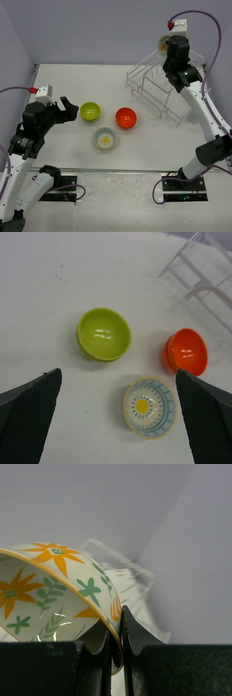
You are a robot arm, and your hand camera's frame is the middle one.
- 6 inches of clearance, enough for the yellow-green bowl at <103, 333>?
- yes
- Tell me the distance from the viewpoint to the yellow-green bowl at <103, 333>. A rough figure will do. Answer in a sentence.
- The distance from the camera to the yellow-green bowl at <103, 333> is 43 centimetres.
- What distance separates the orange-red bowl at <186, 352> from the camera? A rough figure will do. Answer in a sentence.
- Relative to the camera, the orange-red bowl at <186, 352> sits at a depth of 47 centimetres.
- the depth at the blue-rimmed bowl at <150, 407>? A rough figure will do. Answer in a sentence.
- In this image, the depth of the blue-rimmed bowl at <150, 407> is roughly 43 centimetres.
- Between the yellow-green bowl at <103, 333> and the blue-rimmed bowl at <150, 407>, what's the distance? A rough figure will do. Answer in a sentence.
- The estimated distance from the blue-rimmed bowl at <150, 407> to the yellow-green bowl at <103, 333> is 20 centimetres.
